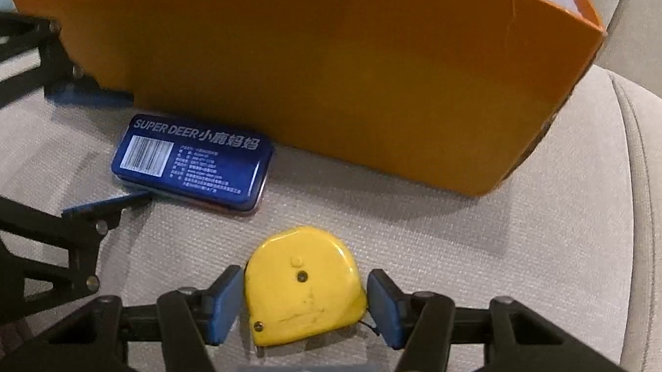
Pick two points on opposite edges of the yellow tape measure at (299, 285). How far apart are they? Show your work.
Actual size: about 4.0 cm
Endpoints: (283, 231), (314, 335)
Apparent size = sqrt((314 - 283)^2 + (335 - 231)^2) = 109 px
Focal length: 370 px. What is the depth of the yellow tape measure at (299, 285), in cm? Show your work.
Distance from the camera = focal length * actual size / apparent size = 370 * 4.0 / 109 = 13.6 cm
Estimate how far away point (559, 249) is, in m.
0.157
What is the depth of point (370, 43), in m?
0.108
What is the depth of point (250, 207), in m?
0.165
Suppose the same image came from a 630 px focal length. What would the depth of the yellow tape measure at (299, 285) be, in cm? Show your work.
Distance from the camera = focal length * actual size / apparent size = 630 * 4.0 / 109 = 23.1 cm
